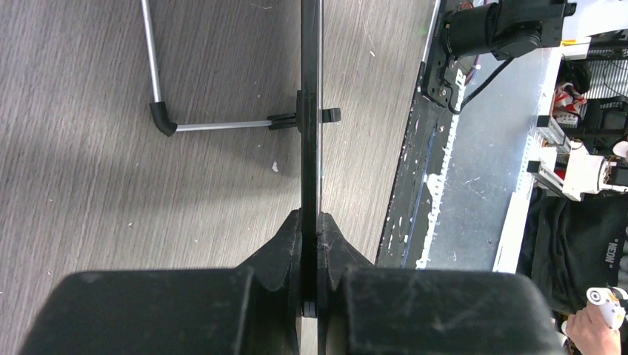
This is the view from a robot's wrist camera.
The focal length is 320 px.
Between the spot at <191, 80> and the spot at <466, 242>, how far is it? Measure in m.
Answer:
0.564 m
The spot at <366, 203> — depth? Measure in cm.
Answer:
40.5 cm
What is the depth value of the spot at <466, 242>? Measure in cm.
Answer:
60.7 cm
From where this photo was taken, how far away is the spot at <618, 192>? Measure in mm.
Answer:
967 mm
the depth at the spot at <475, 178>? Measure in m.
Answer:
0.595 m
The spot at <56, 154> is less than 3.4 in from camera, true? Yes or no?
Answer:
no
